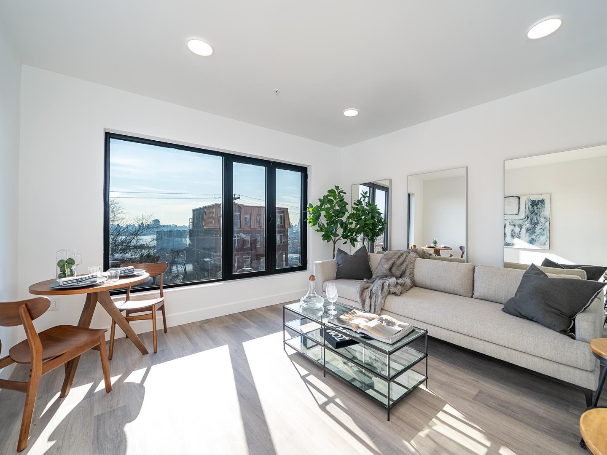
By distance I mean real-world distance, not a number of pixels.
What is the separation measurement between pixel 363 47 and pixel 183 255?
3.02m

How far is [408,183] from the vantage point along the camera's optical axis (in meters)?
3.75

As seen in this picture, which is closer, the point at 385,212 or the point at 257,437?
the point at 257,437

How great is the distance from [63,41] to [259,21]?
160 centimetres

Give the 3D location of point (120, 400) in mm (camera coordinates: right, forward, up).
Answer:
(-1267, 1933, -1206)

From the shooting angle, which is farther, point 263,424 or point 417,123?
point 417,123

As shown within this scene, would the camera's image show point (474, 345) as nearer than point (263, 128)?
Yes

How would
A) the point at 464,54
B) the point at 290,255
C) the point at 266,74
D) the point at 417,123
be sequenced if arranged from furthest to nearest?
the point at 290,255 → the point at 417,123 → the point at 266,74 → the point at 464,54

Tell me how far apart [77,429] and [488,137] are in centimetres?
432

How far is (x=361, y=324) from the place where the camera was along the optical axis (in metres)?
1.95

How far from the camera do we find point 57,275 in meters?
2.22

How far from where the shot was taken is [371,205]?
13.4 ft

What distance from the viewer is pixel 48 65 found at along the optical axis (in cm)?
254

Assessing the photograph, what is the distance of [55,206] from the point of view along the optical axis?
2.66m

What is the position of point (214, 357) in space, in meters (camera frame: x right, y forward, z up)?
(-0.81, 2.49, -1.19)

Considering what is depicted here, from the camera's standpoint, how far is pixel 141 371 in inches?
90.1

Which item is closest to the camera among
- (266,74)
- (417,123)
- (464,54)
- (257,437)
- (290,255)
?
(257,437)

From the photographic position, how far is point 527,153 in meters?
2.64

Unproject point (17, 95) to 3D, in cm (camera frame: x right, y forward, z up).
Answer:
(-246, 243, 114)

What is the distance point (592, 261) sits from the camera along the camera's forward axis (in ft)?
7.37

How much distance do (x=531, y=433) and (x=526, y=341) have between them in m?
0.60

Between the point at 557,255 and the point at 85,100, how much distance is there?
4.88 m

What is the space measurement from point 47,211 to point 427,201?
4.16 meters
